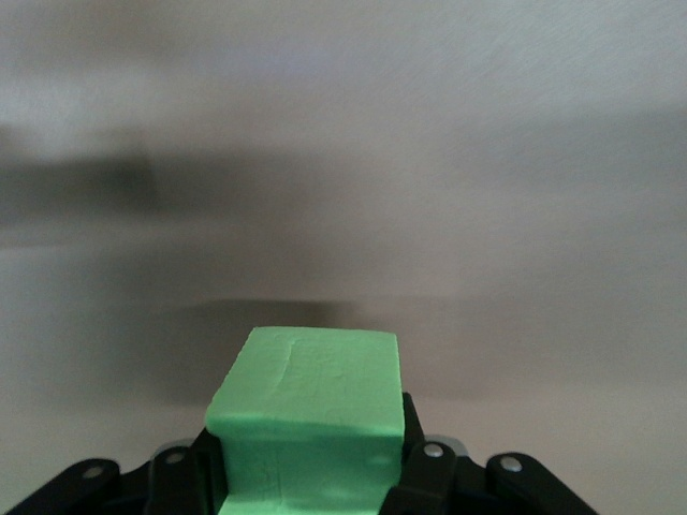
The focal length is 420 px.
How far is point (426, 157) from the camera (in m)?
0.195
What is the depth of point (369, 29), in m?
0.178
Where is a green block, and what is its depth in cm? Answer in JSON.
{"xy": [304, 415], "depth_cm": 11.7}
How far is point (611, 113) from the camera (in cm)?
18.4
